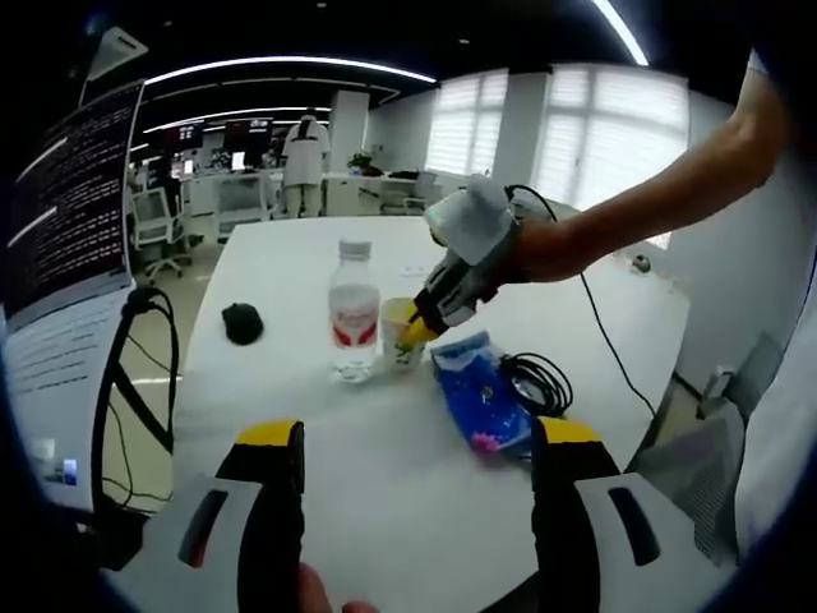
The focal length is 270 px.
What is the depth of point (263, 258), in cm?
61.6
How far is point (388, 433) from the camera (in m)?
0.270
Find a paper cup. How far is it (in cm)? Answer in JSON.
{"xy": [396, 312], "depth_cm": 34.1}
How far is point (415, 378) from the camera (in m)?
0.350
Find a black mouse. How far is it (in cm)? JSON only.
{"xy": [243, 319], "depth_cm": 34.5}
